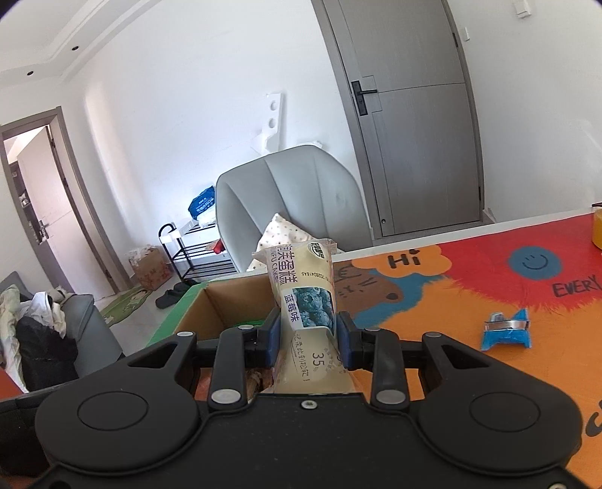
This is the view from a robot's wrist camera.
depth separation the spot at pixel <403, 299> to the spot at pixel <122, 303> (cm) ... 183
shallower of the spot at pixel <544, 172> and the cream blueberry cake packet at pixel <301, 290> ... cream blueberry cake packet at pixel <301, 290>
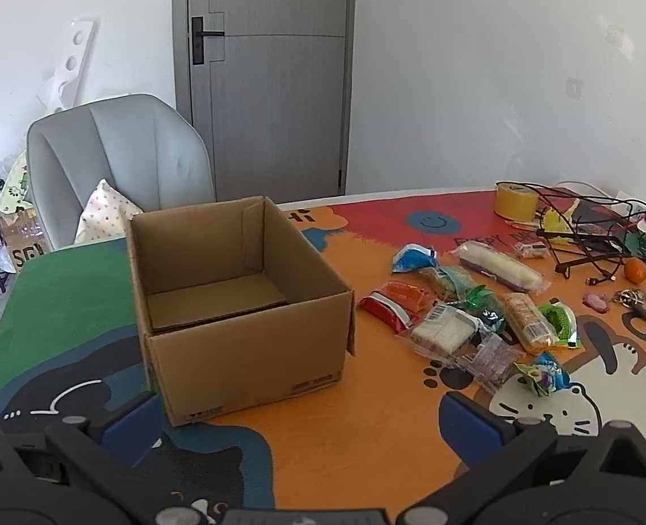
shallower of the spot at pixel <372, 254> and the table at pixel <337, 436> ... table at pixel <337, 436>
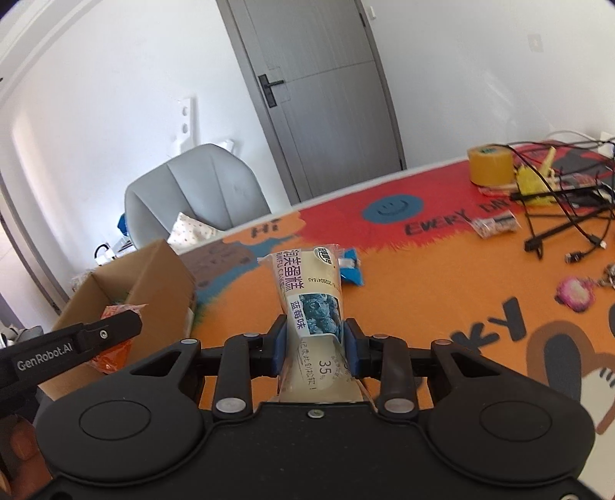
shallower of the spot at pixel <324, 300> and the spot at pixel <537, 129> ... spot at pixel <324, 300>
